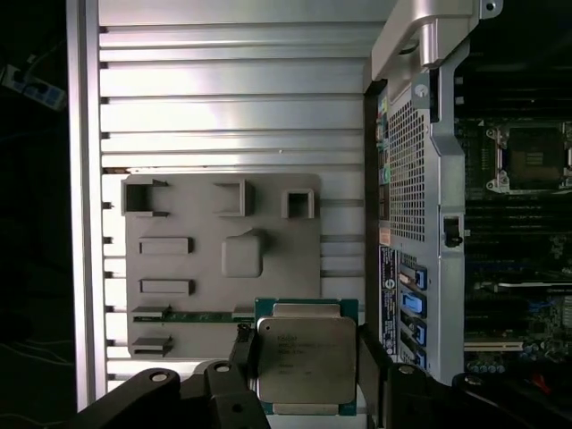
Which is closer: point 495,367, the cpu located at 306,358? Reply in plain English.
Comparing point 495,367 with the cpu located at 306,358, the nearer to the camera is the cpu located at 306,358.
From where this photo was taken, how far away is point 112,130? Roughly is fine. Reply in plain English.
The distance between the camera and point 112,130 comes out to 0.40 m.
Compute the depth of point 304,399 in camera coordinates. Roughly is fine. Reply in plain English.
Point 304,399 is at a depth of 0.15 m.
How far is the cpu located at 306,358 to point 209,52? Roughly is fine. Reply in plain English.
The distance of the cpu located at 306,358 from point 209,52 is about 0.36 m.
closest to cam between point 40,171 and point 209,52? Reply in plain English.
Between point 40,171 and point 209,52, the one that comes first in depth is point 209,52.
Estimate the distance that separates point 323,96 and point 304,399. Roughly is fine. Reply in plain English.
Measured point to point, point 323,96 and point 304,399 are 0.33 m apart.
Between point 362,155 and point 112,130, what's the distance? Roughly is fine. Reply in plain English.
A straight line from point 362,155 to point 112,130 would be 0.28 m long.
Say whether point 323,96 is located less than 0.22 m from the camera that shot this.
no
